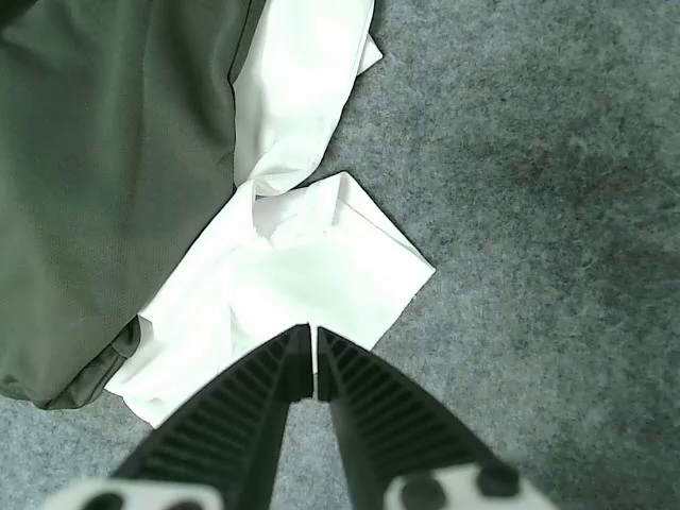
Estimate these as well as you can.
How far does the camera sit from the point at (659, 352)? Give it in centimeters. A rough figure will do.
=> 24cm
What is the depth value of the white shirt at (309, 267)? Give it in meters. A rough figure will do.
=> 0.24m
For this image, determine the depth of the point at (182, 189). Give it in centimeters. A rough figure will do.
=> 22cm
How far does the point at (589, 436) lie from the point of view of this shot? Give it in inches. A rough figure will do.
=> 10in
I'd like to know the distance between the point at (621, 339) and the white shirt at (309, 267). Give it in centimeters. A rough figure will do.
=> 16cm
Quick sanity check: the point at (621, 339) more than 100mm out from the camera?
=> yes
